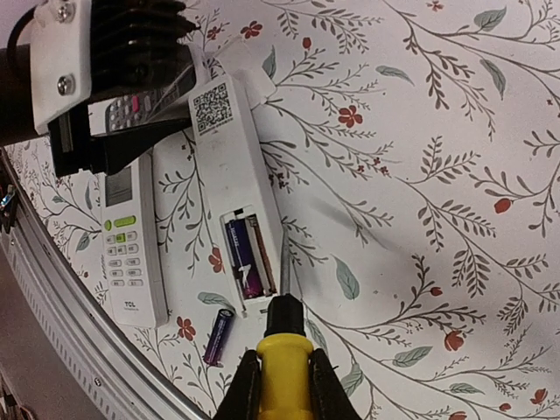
the surface at 440,237 camera depth: 5.7 inches
closer: the surface at 504,173 or the surface at 120,227: the surface at 504,173
camera-to-surface at 473,261 distance: 5.4 inches
the surface at 148,269 or the surface at 523,206 in front: the surface at 523,206
viewer distance to the surface at 265,376: 3.0 inches
